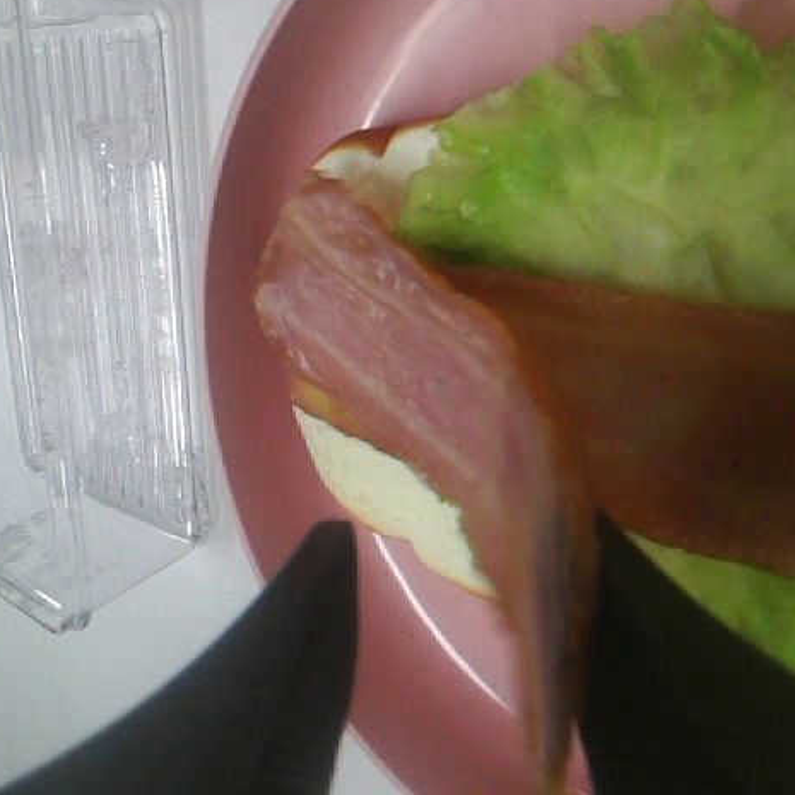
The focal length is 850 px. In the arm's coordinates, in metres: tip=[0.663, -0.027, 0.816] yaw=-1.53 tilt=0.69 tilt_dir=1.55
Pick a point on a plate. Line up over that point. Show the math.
Plate: at (363, 50)
Where the gripper would land: (586, 472)
Error right in the image ≈ -0.069 m
Error up in the image ≈ 0.071 m
Image right, in the arm's axes = (cos(yaw), sin(yaw)) = (cos(-1.53), sin(-1.53)) = (0.041, -0.999)
Image up, in the arm's axes = (-sin(yaw), cos(yaw)) = (0.999, 0.041)
Move = error right × image right + error up × image up = -0.069 × (0.041, -0.999) + 0.071 × (0.999, 0.041) = (0.068, 0.072) m
New position = tip + move = (0.663, -0.027) + (0.068, 0.072) = (0.731, 0.045) m
Length of the move = √(0.068² + 0.072²) = 0.099 m
Lined up already (within 0.02 m)? 0.099 ≥ 0.02, so no
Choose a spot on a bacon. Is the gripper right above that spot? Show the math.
Bacon: at (400, 359)
Where the gripper would land: (586, 472)
Error right in the image ≈ -0.035 m
Error up in the image ≈ 0.015 m
Image right, in the arm's axes = (cos(yaw), sin(yaw)) = (cos(-1.53), sin(-1.53)) = (0.041, -0.999)
Image up, in the arm's axes = (-sin(yaw), cos(yaw)) = (0.999, 0.041)
Move = error right × image right + error up × image up = -0.035 × (0.041, -0.999) + 0.015 × (0.999, 0.041) = (0.014, 0.036) m
New position = tip + move = (0.663, -0.027) + (0.014, 0.036) = (0.677, 0.009) m
Length of the move = √(0.014² + 0.036²) = 0.039 m
Lined up (within 0.02 m)? 0.039 ≥ 0.02, so no
